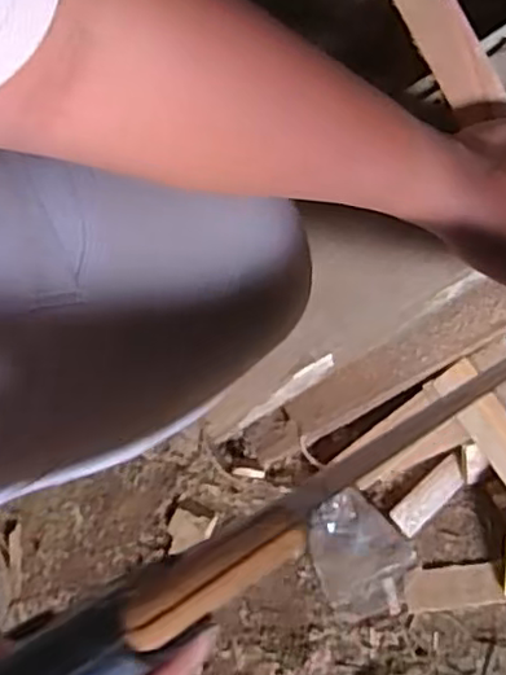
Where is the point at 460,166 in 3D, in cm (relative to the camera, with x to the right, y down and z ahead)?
(11.7, -9.7, 41.8)

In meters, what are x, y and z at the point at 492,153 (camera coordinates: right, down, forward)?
(0.144, -0.111, 0.441)

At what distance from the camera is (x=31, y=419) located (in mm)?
386

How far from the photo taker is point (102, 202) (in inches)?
14.32

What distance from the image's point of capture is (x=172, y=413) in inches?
16.82

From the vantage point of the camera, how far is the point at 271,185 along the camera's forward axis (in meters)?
0.37

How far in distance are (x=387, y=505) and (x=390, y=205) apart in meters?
0.33

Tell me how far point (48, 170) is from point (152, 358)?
101mm

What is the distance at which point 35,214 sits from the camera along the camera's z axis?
14.15 inches

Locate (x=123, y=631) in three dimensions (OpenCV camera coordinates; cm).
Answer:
(-3.8, 9.0, 25.9)

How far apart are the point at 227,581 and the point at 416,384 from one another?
36.8cm

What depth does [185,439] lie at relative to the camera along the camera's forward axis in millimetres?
682

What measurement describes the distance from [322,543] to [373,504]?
0.166ft

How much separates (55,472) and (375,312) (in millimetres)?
222

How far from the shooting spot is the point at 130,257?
367 mm

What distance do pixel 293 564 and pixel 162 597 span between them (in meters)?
0.41

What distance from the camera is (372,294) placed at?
1.688ft

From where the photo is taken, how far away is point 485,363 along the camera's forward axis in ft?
1.96
